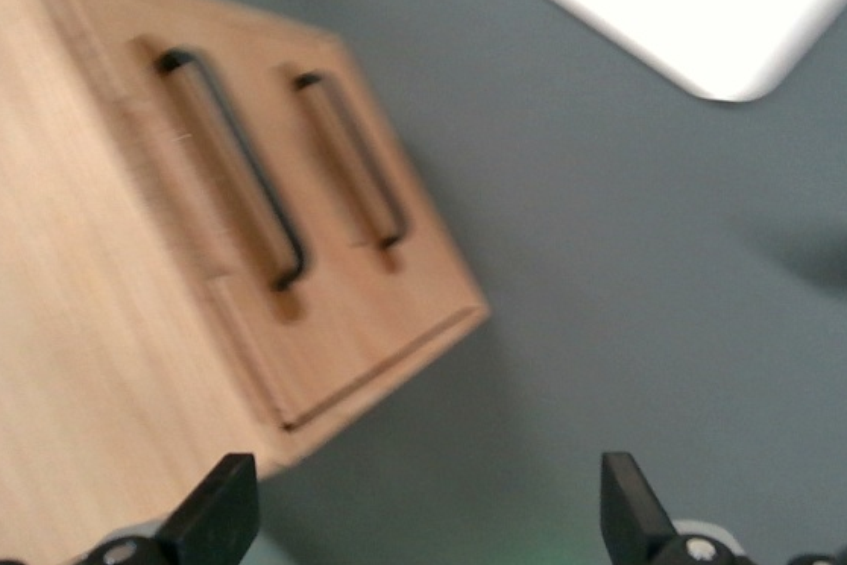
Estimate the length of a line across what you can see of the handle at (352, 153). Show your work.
Actual size ~ 17.0 cm
Edges: (309, 71), (399, 242)
Apparent size = sqrt((399 - 309)**2 + (242 - 71)**2) = 193 px
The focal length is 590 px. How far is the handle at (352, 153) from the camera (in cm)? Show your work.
Distance = focal length * actual size / apparent size = 590 * 17.0 / 193 = 52.0 cm
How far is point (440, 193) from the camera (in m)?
0.612
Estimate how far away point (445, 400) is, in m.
0.659
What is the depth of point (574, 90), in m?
0.542
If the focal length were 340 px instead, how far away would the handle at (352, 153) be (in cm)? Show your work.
Distance = focal length * actual size / apparent size = 340 * 17.0 / 193 = 29.9 cm
